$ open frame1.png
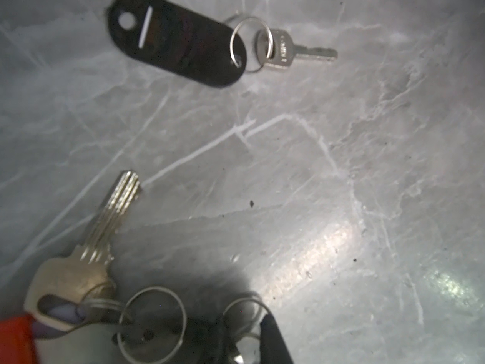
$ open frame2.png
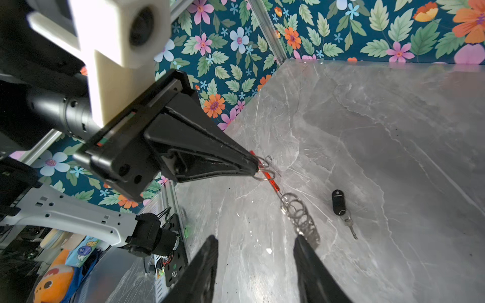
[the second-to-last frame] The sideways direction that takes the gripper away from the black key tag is right.
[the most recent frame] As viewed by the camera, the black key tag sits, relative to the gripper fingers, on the right.
